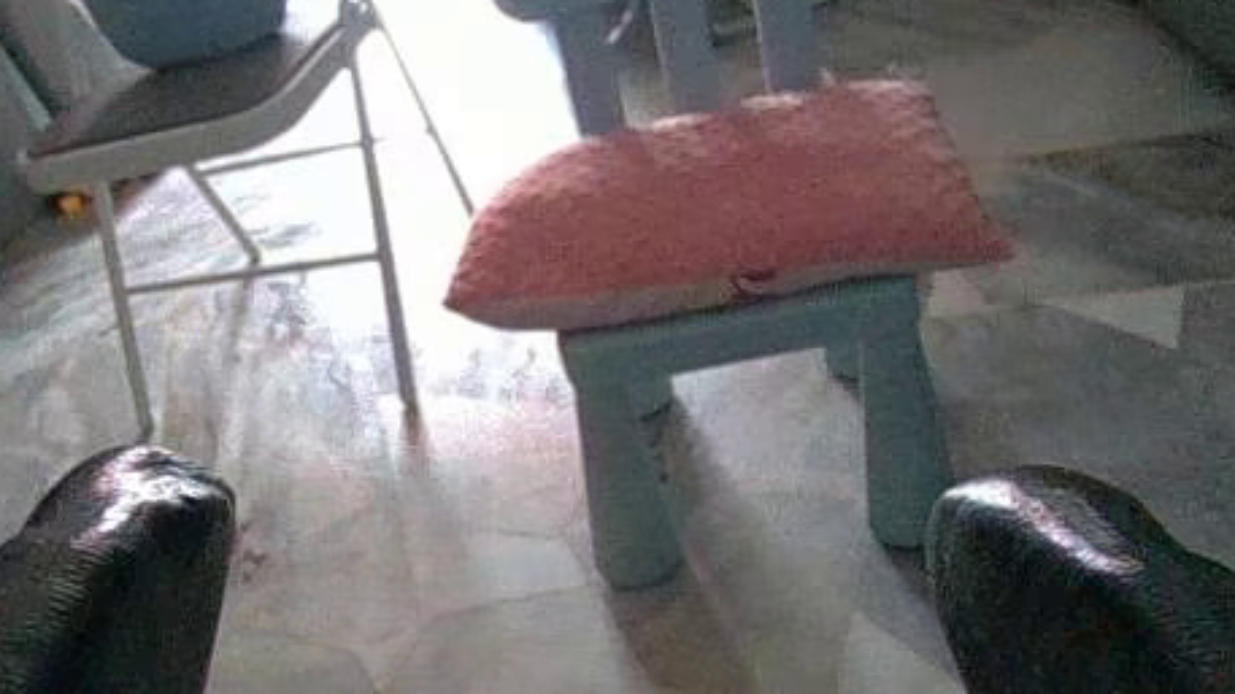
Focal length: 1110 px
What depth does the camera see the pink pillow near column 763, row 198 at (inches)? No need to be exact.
34 in
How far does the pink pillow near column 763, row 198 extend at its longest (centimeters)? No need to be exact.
39 cm
